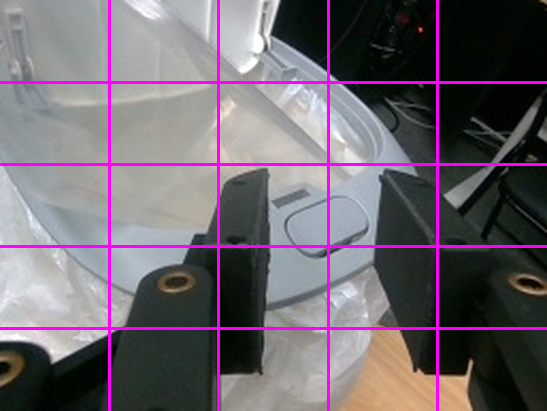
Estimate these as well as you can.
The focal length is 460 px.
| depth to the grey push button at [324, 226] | 18.8 cm |
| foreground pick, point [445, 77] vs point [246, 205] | point [246, 205] |
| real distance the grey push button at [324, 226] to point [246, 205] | 10.4 cm |
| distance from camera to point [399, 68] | 203.7 cm |
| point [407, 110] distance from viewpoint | 209.7 cm |
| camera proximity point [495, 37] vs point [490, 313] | point [490, 313] |
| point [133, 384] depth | 5.2 cm |
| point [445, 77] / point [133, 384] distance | 209.8 cm |
